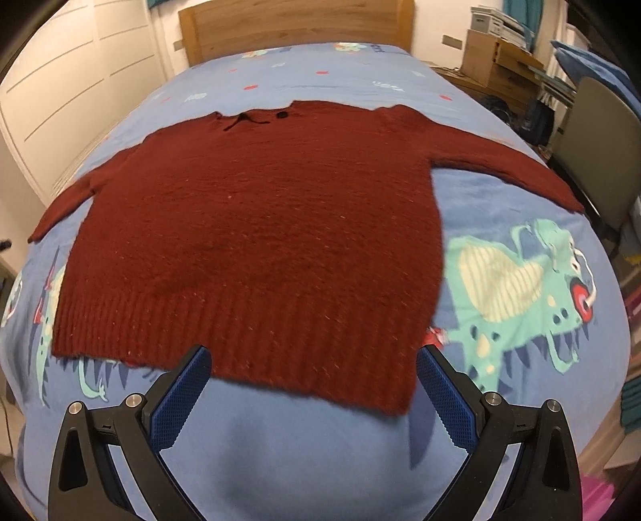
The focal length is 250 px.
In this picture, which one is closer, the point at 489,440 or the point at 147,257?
the point at 489,440

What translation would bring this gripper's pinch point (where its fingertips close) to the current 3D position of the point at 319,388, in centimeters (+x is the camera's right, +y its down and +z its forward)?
(0.3, 4.3, 2.9)

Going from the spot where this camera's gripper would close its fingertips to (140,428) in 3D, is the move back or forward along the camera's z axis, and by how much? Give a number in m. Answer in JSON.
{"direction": "back", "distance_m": 0.080}

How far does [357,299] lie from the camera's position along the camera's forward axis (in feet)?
0.606

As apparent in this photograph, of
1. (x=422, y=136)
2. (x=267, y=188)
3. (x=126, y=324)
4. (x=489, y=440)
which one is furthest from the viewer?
(x=422, y=136)

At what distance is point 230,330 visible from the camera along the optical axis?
0.597 feet

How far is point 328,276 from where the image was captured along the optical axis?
0.197 m

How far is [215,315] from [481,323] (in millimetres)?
229

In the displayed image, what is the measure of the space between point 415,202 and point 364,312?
5.18 inches

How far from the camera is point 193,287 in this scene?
0.667 ft

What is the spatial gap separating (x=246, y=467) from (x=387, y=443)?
10.7 centimetres

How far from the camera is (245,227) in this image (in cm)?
22.7

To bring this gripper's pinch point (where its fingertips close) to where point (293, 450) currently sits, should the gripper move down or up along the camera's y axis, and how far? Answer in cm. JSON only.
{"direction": "down", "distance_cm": 9.2}

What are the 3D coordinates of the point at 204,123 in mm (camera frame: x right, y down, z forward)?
(-205, -283, 367)

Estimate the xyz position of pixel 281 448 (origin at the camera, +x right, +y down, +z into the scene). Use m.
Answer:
(-0.024, 0.127, 0.146)

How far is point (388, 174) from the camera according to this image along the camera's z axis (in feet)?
0.834

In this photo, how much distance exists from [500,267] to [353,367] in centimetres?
18.3

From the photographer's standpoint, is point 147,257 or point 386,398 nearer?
point 386,398

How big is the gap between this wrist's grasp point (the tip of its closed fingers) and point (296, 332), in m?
0.051

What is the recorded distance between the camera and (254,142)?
1.011 ft

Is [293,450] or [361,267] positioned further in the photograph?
[361,267]

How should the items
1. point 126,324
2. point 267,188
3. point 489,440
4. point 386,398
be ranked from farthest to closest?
point 267,188, point 126,324, point 386,398, point 489,440

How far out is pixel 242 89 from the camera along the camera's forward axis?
0.487 m

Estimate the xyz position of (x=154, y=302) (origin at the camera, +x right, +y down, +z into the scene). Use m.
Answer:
(-0.152, 0.028, 0.197)

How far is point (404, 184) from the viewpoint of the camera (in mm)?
244

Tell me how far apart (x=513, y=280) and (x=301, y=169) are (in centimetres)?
26.7

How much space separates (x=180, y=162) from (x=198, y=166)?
0.047 metres
